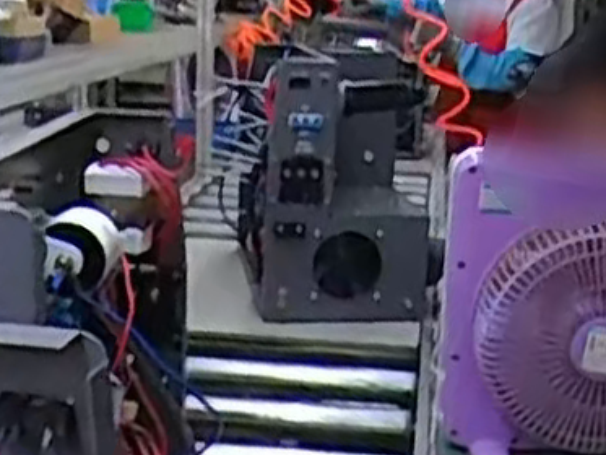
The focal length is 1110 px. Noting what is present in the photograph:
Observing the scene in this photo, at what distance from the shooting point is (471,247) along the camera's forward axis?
1.172m

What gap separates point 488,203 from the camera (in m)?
1.162

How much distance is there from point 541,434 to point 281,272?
0.562m

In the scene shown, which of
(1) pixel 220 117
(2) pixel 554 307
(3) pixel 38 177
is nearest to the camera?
(3) pixel 38 177

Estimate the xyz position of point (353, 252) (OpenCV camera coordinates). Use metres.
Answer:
(0.076, 0.038, 1.687)

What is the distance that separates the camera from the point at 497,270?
116.4cm

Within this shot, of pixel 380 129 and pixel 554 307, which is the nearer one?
pixel 554 307

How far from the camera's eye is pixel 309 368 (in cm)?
161.0

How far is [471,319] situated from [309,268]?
1.708ft

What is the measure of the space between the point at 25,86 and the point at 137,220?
0.629 meters

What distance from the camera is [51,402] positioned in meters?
0.445

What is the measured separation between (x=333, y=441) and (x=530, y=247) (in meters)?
0.434

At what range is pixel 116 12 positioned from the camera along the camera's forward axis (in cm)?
226.5

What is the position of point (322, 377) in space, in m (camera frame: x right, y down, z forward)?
(0.028, 0.214, 1.594)

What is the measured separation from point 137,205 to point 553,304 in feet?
1.476

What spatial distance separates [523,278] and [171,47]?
152.6 centimetres

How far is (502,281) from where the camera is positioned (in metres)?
1.165

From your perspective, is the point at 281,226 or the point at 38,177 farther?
the point at 281,226

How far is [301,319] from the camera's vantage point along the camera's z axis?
1702 millimetres

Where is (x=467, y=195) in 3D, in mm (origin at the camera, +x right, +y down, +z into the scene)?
(171, -33, 1153)

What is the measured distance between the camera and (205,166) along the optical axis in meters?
2.436

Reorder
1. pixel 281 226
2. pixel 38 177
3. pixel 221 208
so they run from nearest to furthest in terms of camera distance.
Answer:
pixel 38 177 → pixel 281 226 → pixel 221 208

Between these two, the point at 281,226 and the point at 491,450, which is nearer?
the point at 491,450
